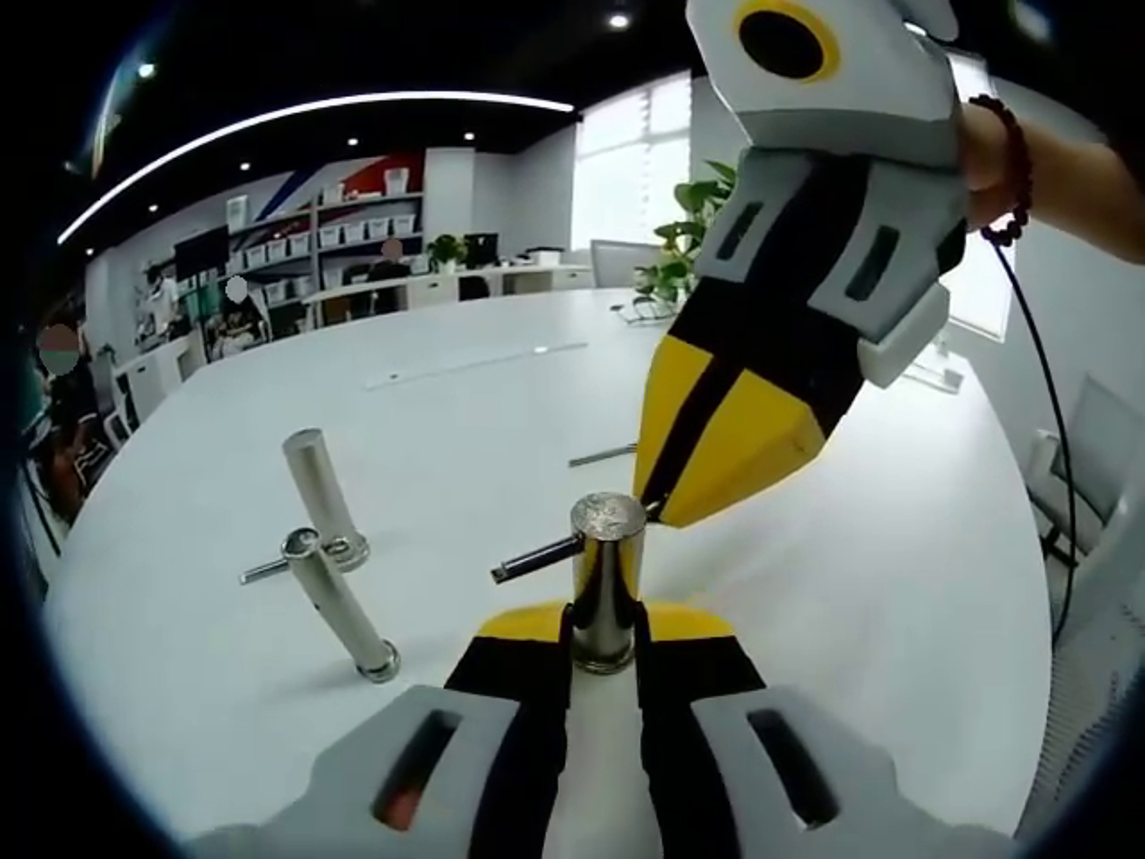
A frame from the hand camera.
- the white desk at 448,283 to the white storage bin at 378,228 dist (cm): 272.8
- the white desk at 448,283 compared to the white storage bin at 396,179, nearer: white desk
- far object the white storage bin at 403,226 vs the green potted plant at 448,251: white storage bin
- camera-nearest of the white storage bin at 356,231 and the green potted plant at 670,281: green potted plant
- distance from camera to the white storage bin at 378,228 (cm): 387.8
